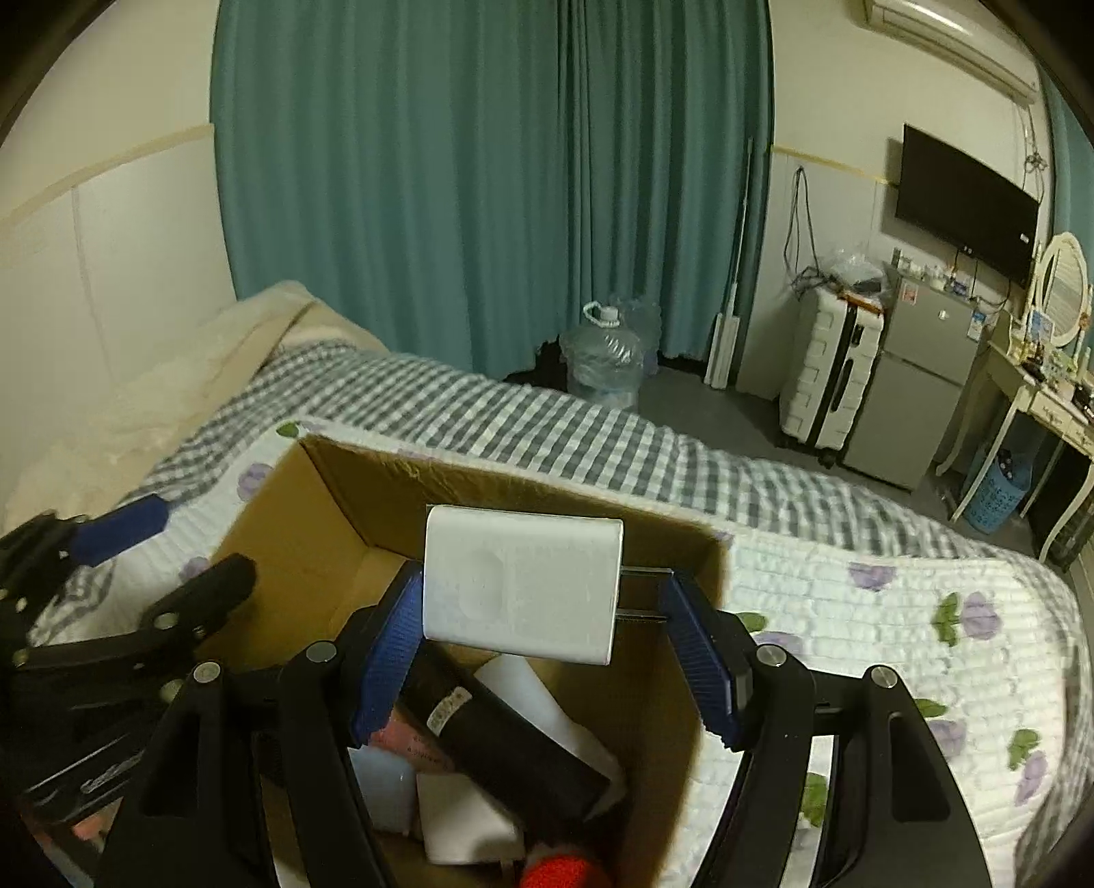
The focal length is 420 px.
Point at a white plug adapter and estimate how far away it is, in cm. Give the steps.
Location: (524, 588)
Edges: (423, 577), (619, 593)
Span in pixels = sqrt((619 - 423)**2 + (593 - 577)**2) = 197 px
Real span ~ 5.0 cm
Depth = focal length * real span / span in pixels = 420 * 5.0 / 197 = 10.7 cm
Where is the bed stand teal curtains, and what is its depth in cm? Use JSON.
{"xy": [479, 171], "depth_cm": 121.7}
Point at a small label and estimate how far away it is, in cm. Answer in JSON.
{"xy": [448, 710], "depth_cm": 17.1}
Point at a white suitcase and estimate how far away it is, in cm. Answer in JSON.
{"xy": [831, 369], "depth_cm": 122.1}
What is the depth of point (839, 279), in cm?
114.6
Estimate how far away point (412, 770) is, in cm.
16.2
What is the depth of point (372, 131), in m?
0.836
